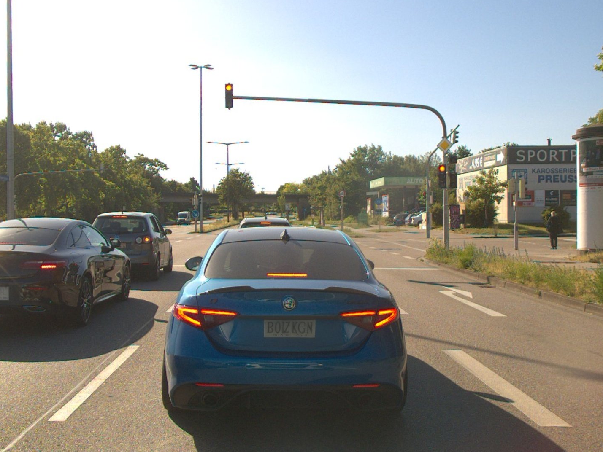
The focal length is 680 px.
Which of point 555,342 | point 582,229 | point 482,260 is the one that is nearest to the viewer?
point 555,342

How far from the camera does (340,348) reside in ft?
15.1

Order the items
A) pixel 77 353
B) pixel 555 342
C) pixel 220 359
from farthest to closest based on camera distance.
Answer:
pixel 555 342 → pixel 77 353 → pixel 220 359

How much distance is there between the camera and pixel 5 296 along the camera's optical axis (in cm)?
837

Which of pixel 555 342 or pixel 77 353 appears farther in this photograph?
pixel 555 342

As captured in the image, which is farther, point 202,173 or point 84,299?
point 202,173

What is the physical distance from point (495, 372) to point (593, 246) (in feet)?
58.0

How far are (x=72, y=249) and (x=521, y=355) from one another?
603cm

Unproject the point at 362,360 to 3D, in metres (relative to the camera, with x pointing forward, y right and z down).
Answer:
(4.50, 0.40, 0.84)

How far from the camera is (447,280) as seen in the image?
1756cm

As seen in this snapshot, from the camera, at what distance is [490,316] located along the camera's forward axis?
36.3 feet

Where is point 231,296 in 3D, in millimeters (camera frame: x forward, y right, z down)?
(4599, -477, 454)

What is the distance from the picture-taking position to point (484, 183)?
54163mm

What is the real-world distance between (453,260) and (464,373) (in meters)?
15.0

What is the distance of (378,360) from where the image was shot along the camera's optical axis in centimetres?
456

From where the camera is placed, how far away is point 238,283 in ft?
15.8

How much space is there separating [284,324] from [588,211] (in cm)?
2076

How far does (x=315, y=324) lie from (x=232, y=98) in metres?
20.5

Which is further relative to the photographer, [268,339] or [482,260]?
[482,260]

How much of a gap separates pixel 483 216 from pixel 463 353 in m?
48.7

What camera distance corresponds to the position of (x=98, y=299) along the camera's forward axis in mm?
9983

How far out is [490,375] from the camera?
6.86m

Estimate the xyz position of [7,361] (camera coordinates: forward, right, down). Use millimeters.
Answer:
(7118, -3092, 1364)
